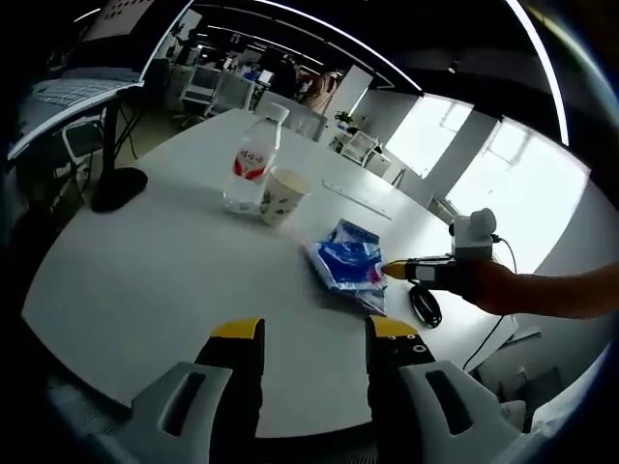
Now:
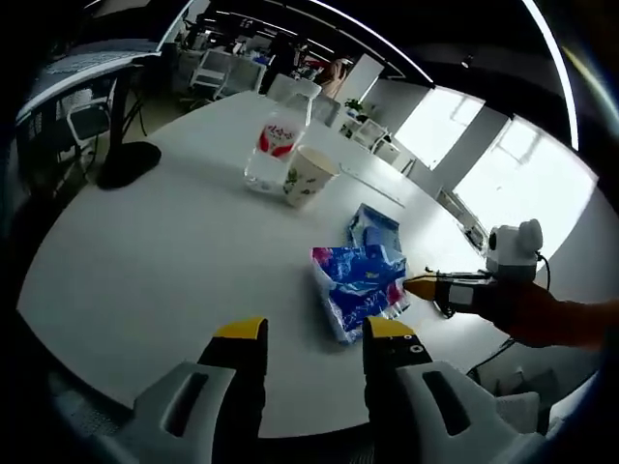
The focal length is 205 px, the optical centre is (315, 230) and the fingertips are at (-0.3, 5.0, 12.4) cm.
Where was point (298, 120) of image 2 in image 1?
[268, 144]
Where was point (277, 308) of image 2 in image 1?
[263, 313]
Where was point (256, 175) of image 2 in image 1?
[233, 197]
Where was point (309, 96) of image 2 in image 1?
[277, 119]
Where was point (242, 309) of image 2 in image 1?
[224, 318]
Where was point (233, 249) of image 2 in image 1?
[213, 266]
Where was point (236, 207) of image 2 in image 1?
[217, 227]
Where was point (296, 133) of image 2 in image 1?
[266, 157]
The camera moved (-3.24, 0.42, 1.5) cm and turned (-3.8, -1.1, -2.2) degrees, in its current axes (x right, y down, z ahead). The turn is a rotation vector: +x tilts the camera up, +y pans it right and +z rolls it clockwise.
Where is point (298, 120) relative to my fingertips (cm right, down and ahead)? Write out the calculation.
Match in image 1: (268, 144)
Lens distortion: too large to triangulate
Depth ≈ 23.1 cm
Right of the camera ≈ -2.2 cm
Down from the camera ≈ -13.9 cm
From the fingertips = (right, down, depth) − fingertips = (-2.2, -13.9, 23.1) − (-0.3, 5.0, 12.4) = (-1.9, -18.9, 10.7) cm
Between the fingers? no
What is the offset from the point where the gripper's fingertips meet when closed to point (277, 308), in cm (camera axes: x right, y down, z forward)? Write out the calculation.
Match in image 1: (263, 313)
Lens distortion: too large to triangulate
Depth ≈ 18.3 cm
Right of the camera ≈ -3.7 cm
Down from the camera ≈ 7.5 cm
From the fingertips = (right, down, depth) − fingertips = (-3.7, 7.5, 18.3) − (-0.3, 5.0, 12.4) = (-3.4, 2.5, 5.9) cm
Between the fingers? no
